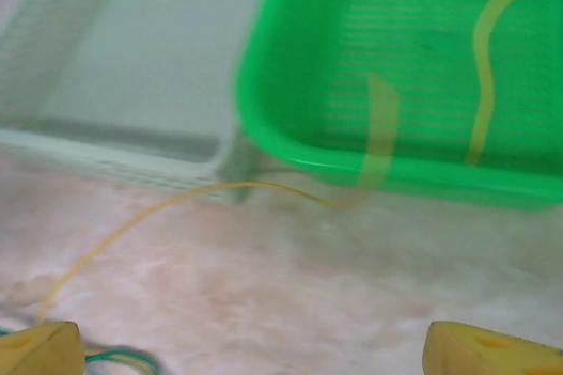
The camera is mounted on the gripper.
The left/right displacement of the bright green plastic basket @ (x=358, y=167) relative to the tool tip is 5.8 cm right.
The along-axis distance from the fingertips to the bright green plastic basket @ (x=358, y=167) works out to 14.1 cm.
